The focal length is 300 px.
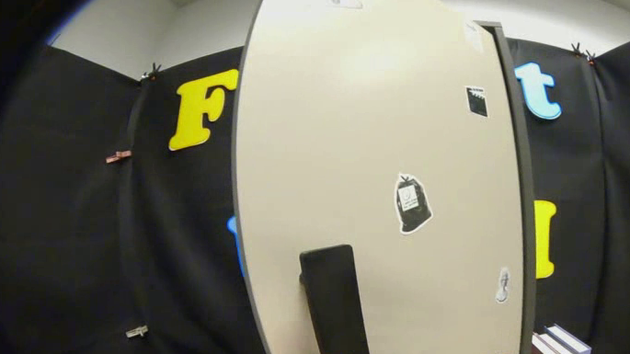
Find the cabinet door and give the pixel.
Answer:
(376, 199)

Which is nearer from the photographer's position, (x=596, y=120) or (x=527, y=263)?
(x=527, y=263)

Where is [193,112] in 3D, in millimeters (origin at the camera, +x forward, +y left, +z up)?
(1061, 475, 291)

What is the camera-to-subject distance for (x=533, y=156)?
838 millimetres

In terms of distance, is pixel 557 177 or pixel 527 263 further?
pixel 557 177

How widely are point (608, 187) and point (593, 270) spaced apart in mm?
394

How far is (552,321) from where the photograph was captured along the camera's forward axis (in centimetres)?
70.1

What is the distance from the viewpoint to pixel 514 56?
3.083 feet

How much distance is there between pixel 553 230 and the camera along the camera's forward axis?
0.772 m

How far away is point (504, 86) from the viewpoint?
370 mm

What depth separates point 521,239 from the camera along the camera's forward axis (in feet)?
1.105

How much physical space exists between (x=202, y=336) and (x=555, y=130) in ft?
4.967

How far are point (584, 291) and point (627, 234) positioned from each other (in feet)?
1.045

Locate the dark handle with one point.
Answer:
(341, 336)

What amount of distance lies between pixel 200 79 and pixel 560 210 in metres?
1.467

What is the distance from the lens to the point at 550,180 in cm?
80.9

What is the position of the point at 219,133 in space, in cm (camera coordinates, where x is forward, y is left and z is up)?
(101.0, 33.9, 18.0)

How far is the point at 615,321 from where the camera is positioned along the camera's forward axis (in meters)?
0.562
